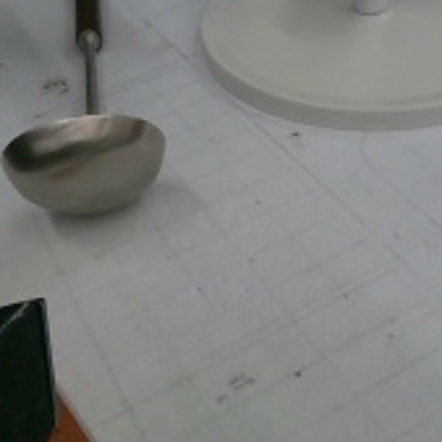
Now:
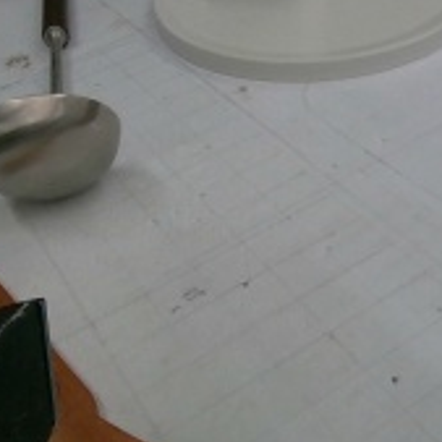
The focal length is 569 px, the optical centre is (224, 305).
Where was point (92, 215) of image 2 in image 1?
[132, 276]
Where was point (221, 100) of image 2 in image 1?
[271, 147]
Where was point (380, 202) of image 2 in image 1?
out of view
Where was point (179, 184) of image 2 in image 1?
[226, 245]
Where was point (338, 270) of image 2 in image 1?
[400, 364]
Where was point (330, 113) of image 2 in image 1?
[391, 171]
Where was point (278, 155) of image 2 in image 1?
[334, 218]
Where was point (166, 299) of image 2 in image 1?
[211, 385]
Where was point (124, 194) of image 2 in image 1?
[166, 253]
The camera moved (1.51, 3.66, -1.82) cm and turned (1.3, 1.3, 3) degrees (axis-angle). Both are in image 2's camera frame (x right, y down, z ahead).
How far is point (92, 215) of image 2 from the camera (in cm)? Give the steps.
Match in image 1: (132, 276)
Lens distortion: small
Without the rotation = (132, 276) rotated by (-1.3, -1.3, -3) degrees = (118, 294)
Parallax in y = 294 - 215 = 79 px
Pixels from centre = 294 - 305 = -11 px
Depth = (focal length * move down - pixels from centre * move ahead) / parallax = (569 * 3.66 - (-11) * (-1.82)) / 79 = (2082.54 - 20.02) / 79 = 2062.52 / 79 = 26.1 cm
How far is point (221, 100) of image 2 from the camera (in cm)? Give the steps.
Match in image 1: (271, 147)
Lens distortion: small
Without the rotation = (271, 147) rotated by (-1.3, -1.3, -3) degrees = (250, 159)
Parallax in y = 159 - 100 = 59 px
Pixels from centre = 159 - 305 = -146 px
Depth = (focal length * move down - pixels from centre * move ahead) / parallax = (569 * 3.66 - (-146) * (-1.82)) / 59 = (2082.54 - 265.72) / 59 = 1816.82 / 59 = 30.8 cm
